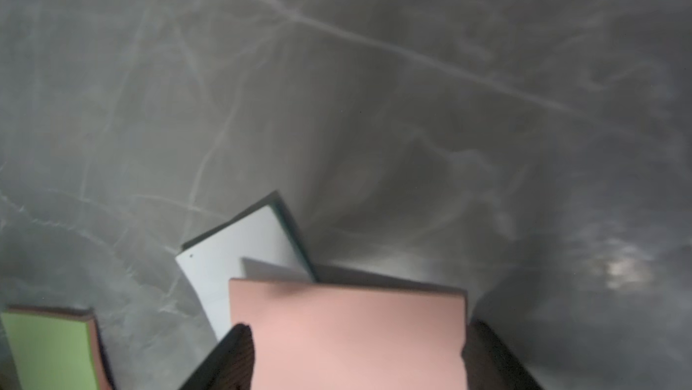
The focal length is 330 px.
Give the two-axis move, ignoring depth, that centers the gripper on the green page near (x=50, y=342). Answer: left 6 in, down 3 in
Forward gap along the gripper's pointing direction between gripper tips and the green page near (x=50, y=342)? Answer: 2 in
